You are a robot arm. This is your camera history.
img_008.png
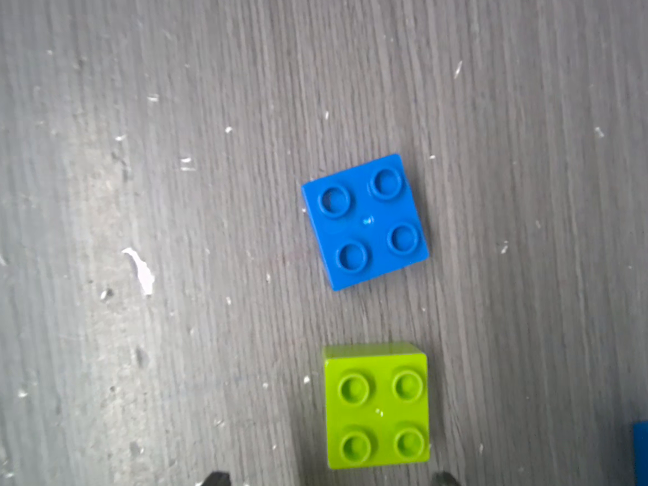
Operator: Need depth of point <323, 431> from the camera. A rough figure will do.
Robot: The camera is 126 mm from point <323, 431>.
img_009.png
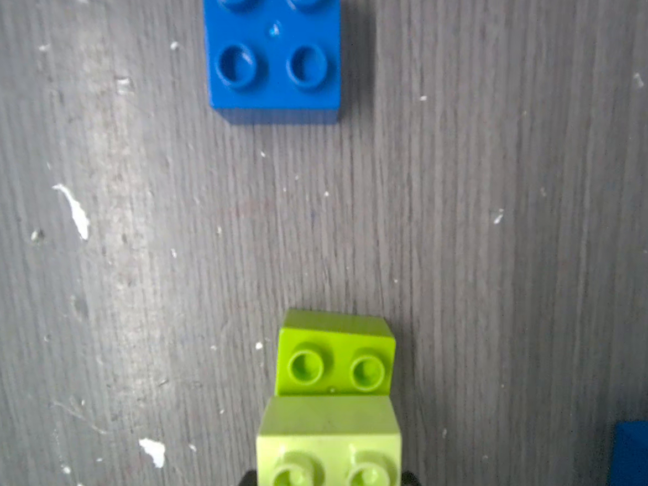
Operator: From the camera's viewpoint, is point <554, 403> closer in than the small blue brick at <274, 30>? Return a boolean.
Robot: False
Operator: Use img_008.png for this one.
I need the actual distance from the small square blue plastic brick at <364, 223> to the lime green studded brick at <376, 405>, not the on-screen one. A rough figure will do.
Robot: It comes to 51 mm.
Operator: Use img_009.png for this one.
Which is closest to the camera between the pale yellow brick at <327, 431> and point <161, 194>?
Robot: The pale yellow brick at <327, 431> is closer.
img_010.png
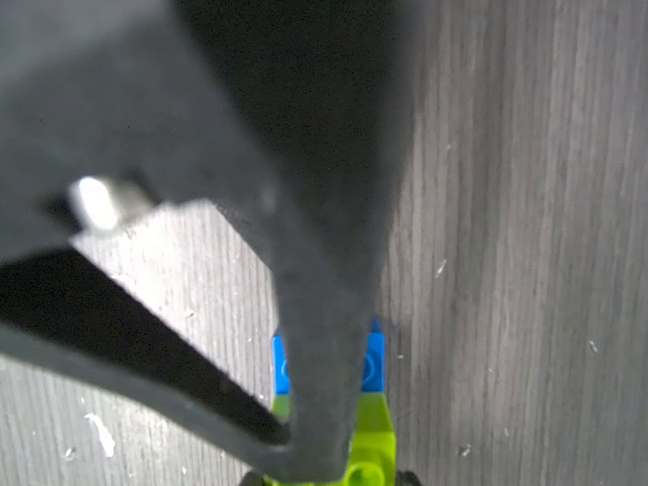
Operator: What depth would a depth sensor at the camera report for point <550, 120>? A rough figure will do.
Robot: Approximately 111 mm.
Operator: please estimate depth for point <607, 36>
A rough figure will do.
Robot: The camera is 108 mm from point <607, 36>.
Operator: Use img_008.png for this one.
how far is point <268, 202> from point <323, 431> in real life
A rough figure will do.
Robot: That's roughly 77 mm.
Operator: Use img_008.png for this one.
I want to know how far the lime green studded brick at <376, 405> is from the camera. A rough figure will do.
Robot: It's roughly 108 mm from the lens.
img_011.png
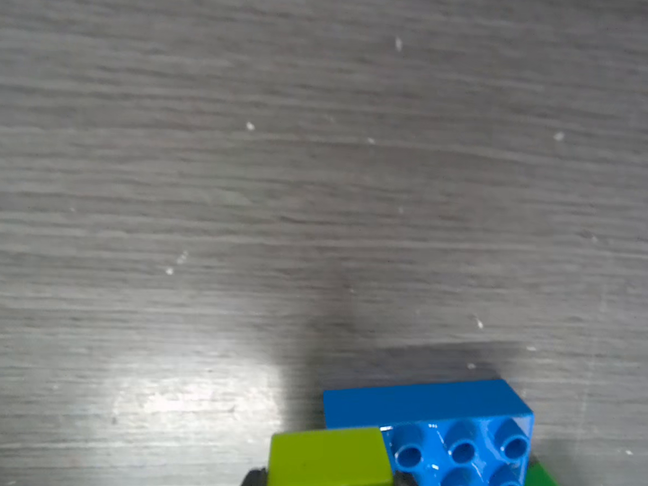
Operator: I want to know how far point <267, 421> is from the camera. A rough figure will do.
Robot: About 121 mm from the camera.
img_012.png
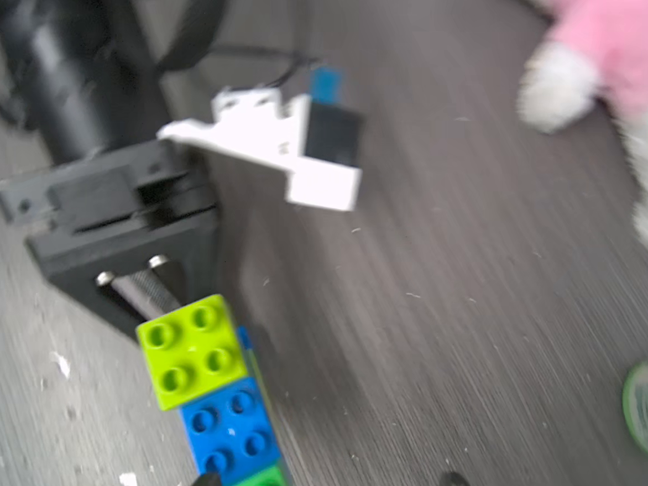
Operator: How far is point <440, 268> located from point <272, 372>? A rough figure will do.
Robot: Best guess: 130 mm.
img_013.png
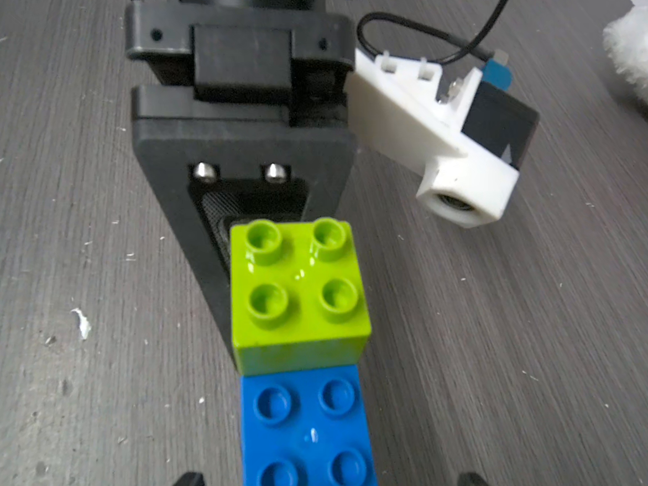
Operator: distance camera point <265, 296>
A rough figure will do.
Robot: 87 mm or so.
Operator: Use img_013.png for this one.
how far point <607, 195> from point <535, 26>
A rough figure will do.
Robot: My estimate is 203 mm.
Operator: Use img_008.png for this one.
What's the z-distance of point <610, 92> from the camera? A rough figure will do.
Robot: 136 mm, roughly.
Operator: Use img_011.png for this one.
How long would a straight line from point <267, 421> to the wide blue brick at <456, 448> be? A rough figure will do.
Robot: Looks like 61 mm.
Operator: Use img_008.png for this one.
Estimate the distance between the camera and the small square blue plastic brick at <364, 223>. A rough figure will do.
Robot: It's roughly 111 mm from the lens.
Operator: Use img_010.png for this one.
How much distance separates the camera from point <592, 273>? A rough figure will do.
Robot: Maybe 113 mm.
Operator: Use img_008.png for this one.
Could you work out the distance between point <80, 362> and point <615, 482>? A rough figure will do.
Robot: Around 196 mm.
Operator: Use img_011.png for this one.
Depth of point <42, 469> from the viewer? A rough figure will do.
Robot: The camera is 122 mm from point <42, 469>.
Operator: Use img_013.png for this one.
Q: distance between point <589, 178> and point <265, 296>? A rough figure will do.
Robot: Around 283 mm.
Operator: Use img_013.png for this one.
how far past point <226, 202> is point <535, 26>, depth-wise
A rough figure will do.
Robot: Just about 246 mm.
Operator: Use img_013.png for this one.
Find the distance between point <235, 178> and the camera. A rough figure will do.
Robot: Estimated at 119 mm.
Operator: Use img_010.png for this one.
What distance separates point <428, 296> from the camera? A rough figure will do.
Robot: It's 117 mm away.
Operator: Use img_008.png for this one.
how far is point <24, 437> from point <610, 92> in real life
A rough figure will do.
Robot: Around 233 mm.
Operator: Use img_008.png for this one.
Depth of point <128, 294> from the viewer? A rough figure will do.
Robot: Depth: 128 mm.
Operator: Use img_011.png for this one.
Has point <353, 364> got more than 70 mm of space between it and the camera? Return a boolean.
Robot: True
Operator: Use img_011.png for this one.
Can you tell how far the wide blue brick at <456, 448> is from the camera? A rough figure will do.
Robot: I'd estimate 105 mm.
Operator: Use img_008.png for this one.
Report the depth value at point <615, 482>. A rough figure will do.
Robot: Around 127 mm.
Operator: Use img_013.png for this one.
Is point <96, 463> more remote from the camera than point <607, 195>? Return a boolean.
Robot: False
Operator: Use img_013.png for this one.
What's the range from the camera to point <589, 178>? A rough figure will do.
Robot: Roughly 269 mm from the viewpoint.
